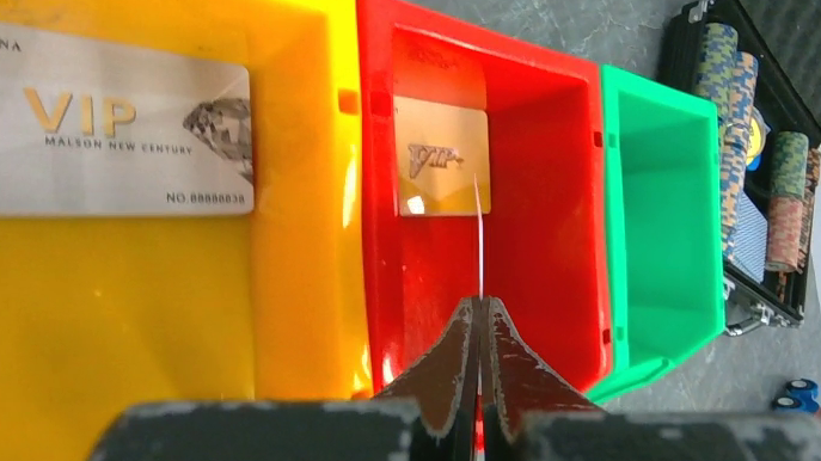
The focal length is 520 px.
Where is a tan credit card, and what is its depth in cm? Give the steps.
Location: (111, 121)
Edge pixels: (112, 43), (112, 215)
Size in pixels = 215 − 43 = 172 px
Physical size ≈ 5.4 cm
Distance = focal length × physical size ÷ size in pixels = 520 × 5.4 ÷ 172 = 16.3 cm
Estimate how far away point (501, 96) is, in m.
0.241
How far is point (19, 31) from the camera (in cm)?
14.6
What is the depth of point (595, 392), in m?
0.286
